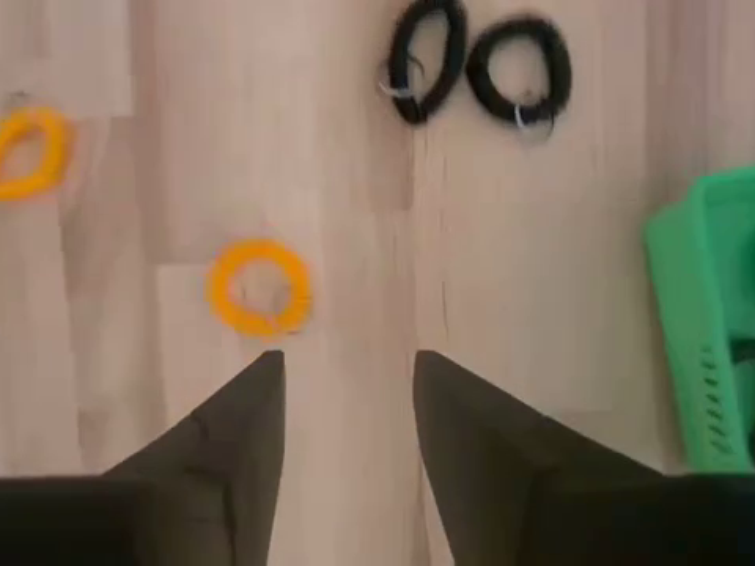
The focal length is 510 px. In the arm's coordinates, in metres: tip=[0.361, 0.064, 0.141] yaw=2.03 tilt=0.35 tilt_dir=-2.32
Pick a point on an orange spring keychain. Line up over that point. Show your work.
Orange spring keychain: at (252, 323)
Going straight down, the gripper lands at: (365, 312)
Offset right in the picture ≈ -0.059 m
Offset up in the picture ≈ -0.006 m
Picture right, in the arm's axes = (cos(yaw), sin(yaw)) = (cos(2.03), sin(2.03)) = (-0.443, 0.896)
Picture up, in the arm's axes = (-sin(yaw), cos(yaw)) = (-0.896, -0.443)
Move = offset right × picture right + offset up × picture up = -0.059 × (-0.443, 0.896) + (-0.006) × (-0.896, -0.443) = (0.032, -0.050) m
New position = tip + move = (0.361, 0.064) + (0.032, -0.050) = (0.393, 0.014) m
Length of the move = √(0.032² + (-0.050)²) = 0.059 m
Lined up before the move (within 0.02 m)? 0.059 ≥ 0.02, so no
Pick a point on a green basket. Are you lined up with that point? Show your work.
Green basket: at (707, 249)
Going straight down, the gripper lands at: (365, 312)
Offset right in the picture ≈ 0.126 m
Offset up in the picture ≈ 0.029 m
Picture right, in the arm's axes = (cos(yaw), sin(yaw)) = (cos(2.03), sin(2.03)) = (-0.443, 0.896)
Picture up, in the arm's axes = (-sin(yaw), cos(yaw)) = (-0.896, -0.443)
Move = offset right × picture right + offset up × picture up = 0.126 × (-0.443, 0.896) + 0.029 × (-0.896, -0.443) = (-0.082, 0.100) m
New position = tip + move = (0.361, 0.064) + (-0.082, 0.100) = (0.279, 0.164) m
Length of the move = √((-0.082)² + 0.100²) = 0.129 m
Lined up (within 0.02 m)? 0.129 ≥ 0.02, so no
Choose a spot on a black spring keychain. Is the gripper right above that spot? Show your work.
Black spring keychain: at (416, 110)
Going straight down, the gripper lands at: (365, 312)
Offset right in the picture ≈ 0.024 m
Offset up in the picture ≈ 0.098 m
Picture right, in the arm's axes = (cos(yaw), sin(yaw)) = (cos(2.03), sin(2.03)) = (-0.443, 0.896)
Picture up, in the arm's axes = (-sin(yaw), cos(yaw)) = (-0.896, -0.443)
Move = offset right × picture right + offset up × picture up = 0.024 × (-0.443, 0.896) + 0.098 × (-0.896, -0.443) = (-0.098, -0.022) m
New position = tip + move = (0.361, 0.064) + (-0.098, -0.022) = (0.263, 0.042) m
Length of the move = √((-0.098)² + (-0.022)²) = 0.100 m
Lined up (within 0.02 m)? 0.100 ≥ 0.02, so no
